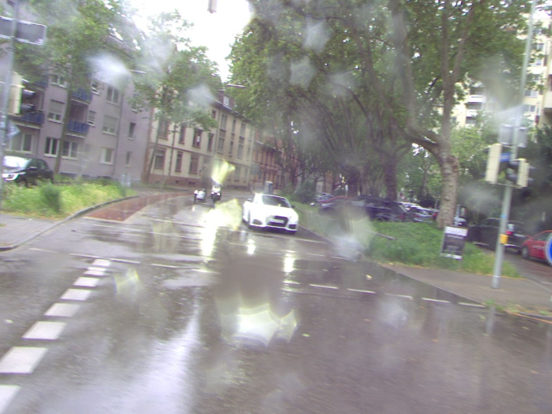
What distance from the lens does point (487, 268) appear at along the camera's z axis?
12507 millimetres

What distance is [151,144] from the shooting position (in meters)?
50.0

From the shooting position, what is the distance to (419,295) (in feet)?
27.6

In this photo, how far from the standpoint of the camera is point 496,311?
7962mm

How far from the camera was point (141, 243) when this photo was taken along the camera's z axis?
10334 mm

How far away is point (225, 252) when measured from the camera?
34.6ft

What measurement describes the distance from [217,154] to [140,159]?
18.6m

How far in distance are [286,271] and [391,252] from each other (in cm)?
452

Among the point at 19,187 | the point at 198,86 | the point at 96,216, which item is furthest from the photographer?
the point at 198,86

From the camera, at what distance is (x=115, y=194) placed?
2142 centimetres

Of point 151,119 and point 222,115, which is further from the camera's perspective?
point 222,115

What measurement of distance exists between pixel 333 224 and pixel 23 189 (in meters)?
11.8

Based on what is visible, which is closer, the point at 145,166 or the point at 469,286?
the point at 469,286

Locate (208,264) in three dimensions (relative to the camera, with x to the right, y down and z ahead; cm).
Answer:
(-128, 106, 882)

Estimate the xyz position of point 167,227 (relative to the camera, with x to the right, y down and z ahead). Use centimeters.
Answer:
(-318, 59, 1378)

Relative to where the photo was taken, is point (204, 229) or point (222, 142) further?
point (222, 142)

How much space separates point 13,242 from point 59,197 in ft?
17.1

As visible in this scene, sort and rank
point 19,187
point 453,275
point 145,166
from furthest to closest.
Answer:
point 145,166
point 453,275
point 19,187

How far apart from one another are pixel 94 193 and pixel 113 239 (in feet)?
27.8

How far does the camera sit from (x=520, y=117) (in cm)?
982

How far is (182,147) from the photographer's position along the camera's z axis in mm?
56503

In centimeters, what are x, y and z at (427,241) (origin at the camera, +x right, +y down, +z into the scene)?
(534, 117, 1547)

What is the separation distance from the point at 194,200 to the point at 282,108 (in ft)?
47.9
